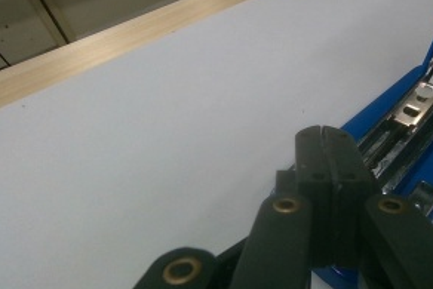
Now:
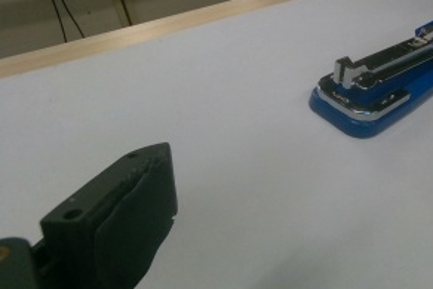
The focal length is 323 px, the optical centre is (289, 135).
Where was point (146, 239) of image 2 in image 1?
on the gripper
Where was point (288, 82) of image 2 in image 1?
[230, 170]
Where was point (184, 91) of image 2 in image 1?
[51, 216]
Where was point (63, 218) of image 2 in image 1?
on the gripper
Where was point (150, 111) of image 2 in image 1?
out of view
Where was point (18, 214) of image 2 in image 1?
out of view
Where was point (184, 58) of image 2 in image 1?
[61, 139]
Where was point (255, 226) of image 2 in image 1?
out of view
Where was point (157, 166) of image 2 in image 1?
on the gripper
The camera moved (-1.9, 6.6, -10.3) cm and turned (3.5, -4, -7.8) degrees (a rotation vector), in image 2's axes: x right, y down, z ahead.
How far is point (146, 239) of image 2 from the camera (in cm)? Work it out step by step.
Same point in image 1: it moves with the camera, so can't triangulate
Depth ≈ 7.4 cm
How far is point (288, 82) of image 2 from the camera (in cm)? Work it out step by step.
Same point in image 1: (230, 170)
Lens distortion: small
With the camera's turn undone = (230, 170) rotated by (-3.5, 4, 7.8) degrees = (247, 183)
Parallax in y = 183 - 82 = 101 px
Pixels from centre = 183 - 135 = 48 px
Depth = (focal length * move down - pixels from centre * move ahead) / parallax = (323 * 6.6 - 48 * (-10.3)) / 101 = (2131.8 - (-494.4)) / 101 = 2626.2 / 101 = 26.0 cm
